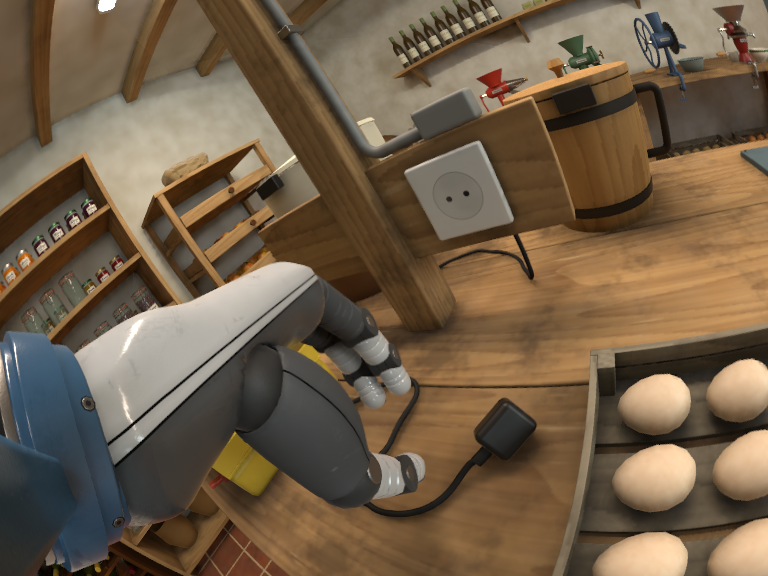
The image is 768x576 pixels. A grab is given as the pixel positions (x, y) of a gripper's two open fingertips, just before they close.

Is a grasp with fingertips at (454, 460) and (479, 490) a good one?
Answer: Yes

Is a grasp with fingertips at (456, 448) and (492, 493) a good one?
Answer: Yes

